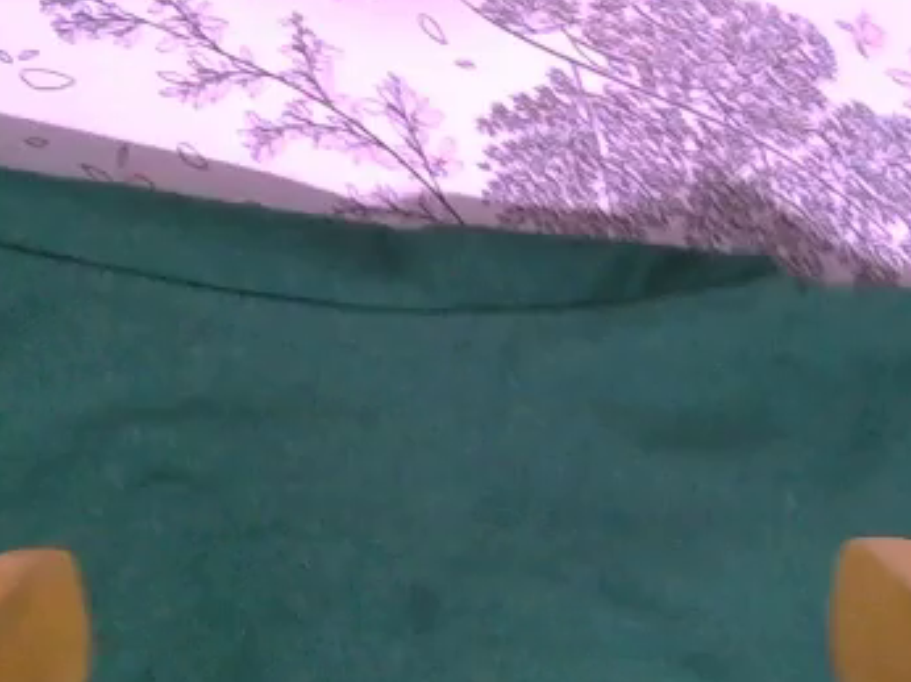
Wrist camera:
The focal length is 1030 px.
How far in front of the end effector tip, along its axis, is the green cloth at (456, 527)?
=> About 113 millimetres along the axis.
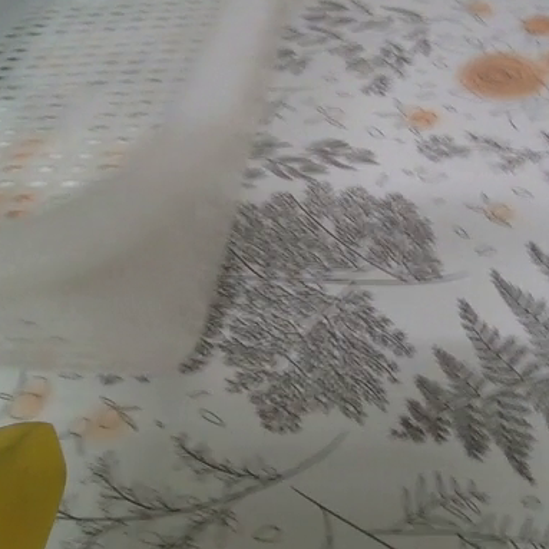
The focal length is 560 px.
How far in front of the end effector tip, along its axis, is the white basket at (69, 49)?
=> About 271 millimetres along the axis.
